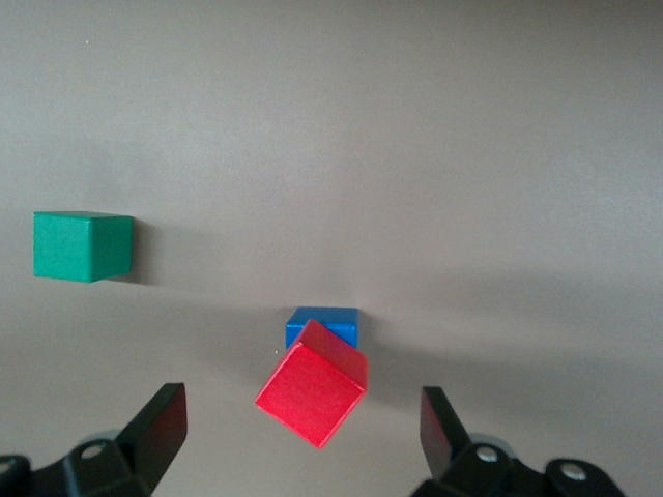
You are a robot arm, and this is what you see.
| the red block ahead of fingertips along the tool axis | 0.07 metres |
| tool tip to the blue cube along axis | 0.12 metres |
